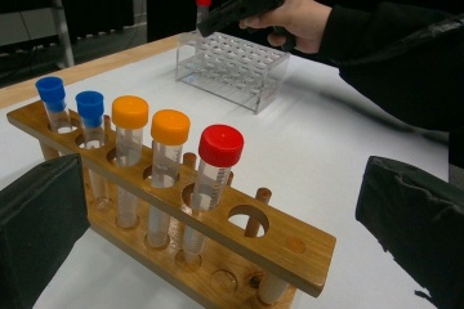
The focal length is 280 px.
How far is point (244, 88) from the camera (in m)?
0.407
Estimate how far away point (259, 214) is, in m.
0.161
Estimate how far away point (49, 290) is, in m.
0.197
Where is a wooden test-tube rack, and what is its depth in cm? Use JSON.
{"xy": [290, 252], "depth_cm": 13.9}
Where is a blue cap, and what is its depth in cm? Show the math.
Pixel: (89, 99)
Opposite edges: (90, 90), (90, 126)
Apparent span = 126 - 90 = 36 px
Physical span ~ 2.2 cm
Distance from the camera = focal length * physical span / apparent span = 280 * 2.2 / 36 = 17.1 cm
